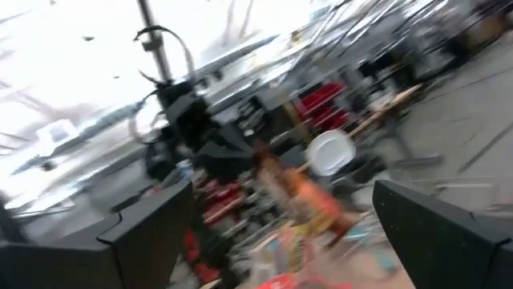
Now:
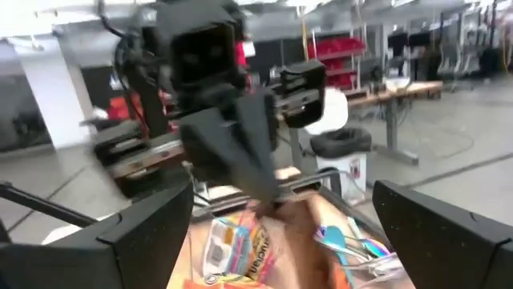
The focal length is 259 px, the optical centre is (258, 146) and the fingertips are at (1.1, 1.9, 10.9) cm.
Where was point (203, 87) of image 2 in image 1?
[201, 135]
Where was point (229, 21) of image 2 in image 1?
[195, 99]
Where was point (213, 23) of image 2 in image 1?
[189, 104]
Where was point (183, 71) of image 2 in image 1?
[189, 133]
